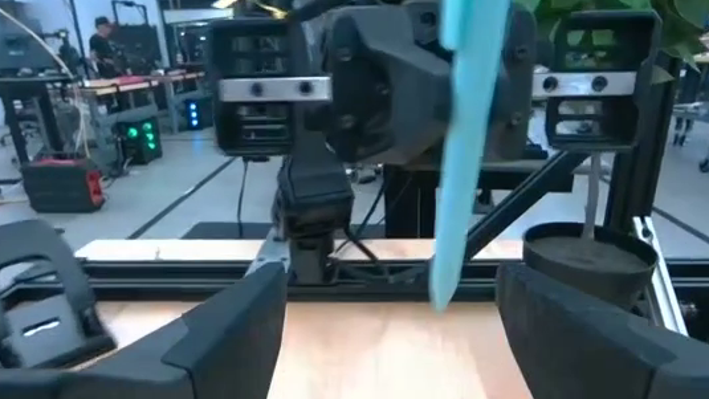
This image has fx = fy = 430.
What distance separates the teal pencil @ x=468, y=112 from the camera (millimeters)?
Answer: 105
what is distance of point x=680, y=15 to the camera
Measure in millimeters.
Answer: 277
Point x=58, y=32 is how far from the camera (millimeters)?
Answer: 3926
Tell me if point x=453, y=377 is farther away than point x=241, y=199.
Answer: no
How far is the teal pencil @ x=468, y=112 from point x=241, y=199 (millimeters)?
Answer: 3213
How far from point x=453, y=377 is point x=274, y=310 (millimeters)?
Answer: 340
What depth would a depth sensor at the camera report for point x=396, y=366 (millimeters)?
Answer: 402
